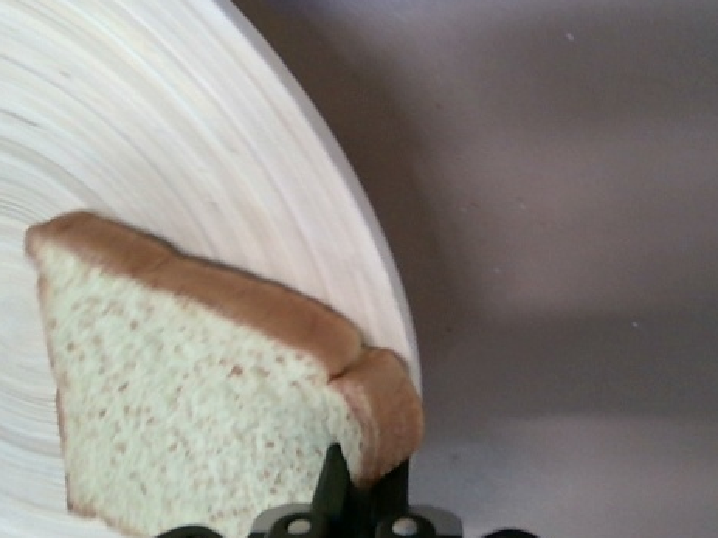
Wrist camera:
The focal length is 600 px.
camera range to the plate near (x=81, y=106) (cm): 17
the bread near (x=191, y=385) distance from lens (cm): 17
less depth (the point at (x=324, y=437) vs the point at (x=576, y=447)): point at (x=324, y=437)
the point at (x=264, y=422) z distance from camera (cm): 16
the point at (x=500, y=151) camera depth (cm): 16
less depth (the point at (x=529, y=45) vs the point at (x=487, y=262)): point at (x=529, y=45)
